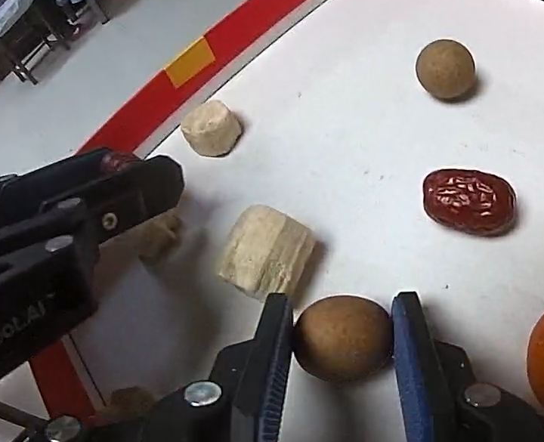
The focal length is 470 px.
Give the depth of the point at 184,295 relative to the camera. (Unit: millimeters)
164 millimeters
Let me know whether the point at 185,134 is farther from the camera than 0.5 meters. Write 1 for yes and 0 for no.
0
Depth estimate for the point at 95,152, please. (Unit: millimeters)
174 millimeters
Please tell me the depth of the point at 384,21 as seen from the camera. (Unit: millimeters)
202 millimeters
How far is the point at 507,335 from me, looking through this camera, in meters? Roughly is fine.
0.11 meters
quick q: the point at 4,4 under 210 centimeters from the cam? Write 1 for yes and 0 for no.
0
